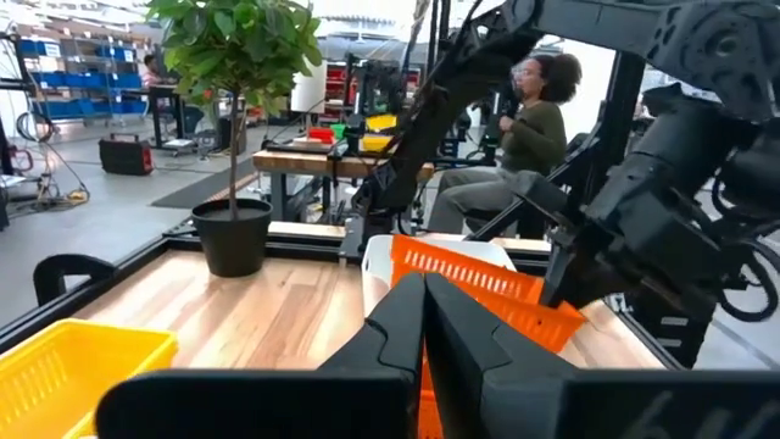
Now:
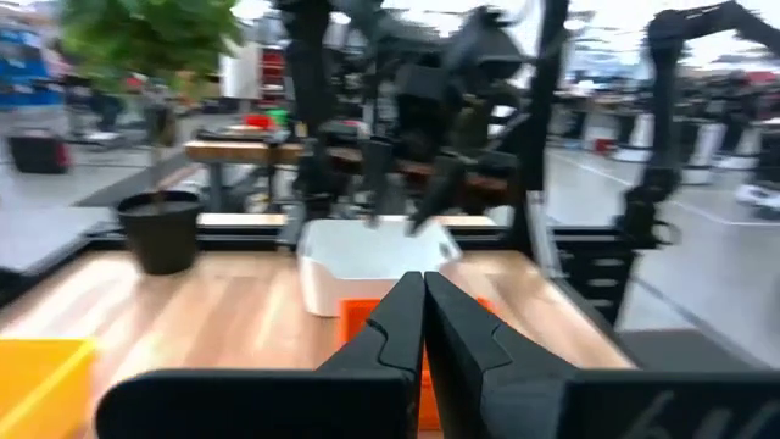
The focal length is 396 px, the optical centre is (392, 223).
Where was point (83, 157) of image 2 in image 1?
[160, 161]
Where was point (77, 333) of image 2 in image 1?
[156, 326]
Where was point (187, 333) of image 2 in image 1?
[251, 335]
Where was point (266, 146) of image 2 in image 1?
[326, 159]
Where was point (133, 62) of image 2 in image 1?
[223, 80]
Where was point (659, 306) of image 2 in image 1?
[738, 350]
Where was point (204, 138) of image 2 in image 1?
[270, 148]
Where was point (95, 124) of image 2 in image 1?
[173, 132]
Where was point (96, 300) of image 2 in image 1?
[173, 296]
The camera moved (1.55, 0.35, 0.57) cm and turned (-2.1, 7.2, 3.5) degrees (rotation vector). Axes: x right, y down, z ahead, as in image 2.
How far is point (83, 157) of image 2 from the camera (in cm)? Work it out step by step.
Match in image 1: (160, 161)
Lens distortion: small
Corrected for the turn = (160, 161) rotated by (2.1, -7.2, -3.5) degrees = (81, 157)
Shift in x = 81 − 83 = -2 px, too small to triangulate
Depth by eye ≈ 438.7 cm
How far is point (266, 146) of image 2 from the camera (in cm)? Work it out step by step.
Match in image 1: (326, 159)
Lens distortion: small
Corrected for the turn = (326, 159) rotated by (2.1, -7.2, -3.5) degrees = (268, 148)
Shift in x = 268 − 266 = 2 px, too small to triangulate
Depth by eye ≈ 160.5 cm
